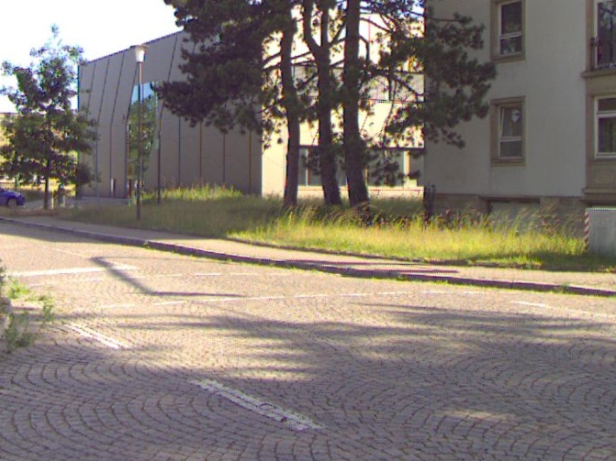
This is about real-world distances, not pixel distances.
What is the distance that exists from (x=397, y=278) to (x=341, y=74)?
607 inches

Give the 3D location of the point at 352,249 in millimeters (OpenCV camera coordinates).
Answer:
(820, 362, 18602)

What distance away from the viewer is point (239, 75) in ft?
94.5

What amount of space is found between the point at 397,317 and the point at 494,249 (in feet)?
28.4

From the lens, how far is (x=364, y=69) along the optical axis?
28.8 m

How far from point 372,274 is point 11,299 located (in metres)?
6.20

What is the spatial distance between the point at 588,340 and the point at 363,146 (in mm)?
19633

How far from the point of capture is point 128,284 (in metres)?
11.9

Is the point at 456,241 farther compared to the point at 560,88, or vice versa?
the point at 560,88

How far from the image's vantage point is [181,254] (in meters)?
16.9

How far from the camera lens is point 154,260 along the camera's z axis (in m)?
15.2

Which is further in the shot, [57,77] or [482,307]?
[57,77]

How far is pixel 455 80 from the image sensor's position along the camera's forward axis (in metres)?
34.8

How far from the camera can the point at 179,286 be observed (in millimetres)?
11964

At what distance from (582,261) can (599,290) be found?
143 inches

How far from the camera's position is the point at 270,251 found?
18.3 meters

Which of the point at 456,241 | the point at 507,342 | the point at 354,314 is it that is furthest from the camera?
the point at 456,241

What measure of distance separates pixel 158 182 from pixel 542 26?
911 inches

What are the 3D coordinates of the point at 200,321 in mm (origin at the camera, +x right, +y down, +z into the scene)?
(-1106, 901, 9337)

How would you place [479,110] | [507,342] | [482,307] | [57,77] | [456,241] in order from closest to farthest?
[507,342]
[482,307]
[456,241]
[479,110]
[57,77]

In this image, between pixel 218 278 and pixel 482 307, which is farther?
pixel 218 278

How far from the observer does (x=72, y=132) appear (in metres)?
36.3

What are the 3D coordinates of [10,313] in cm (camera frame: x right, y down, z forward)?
(-284, 79, 841)
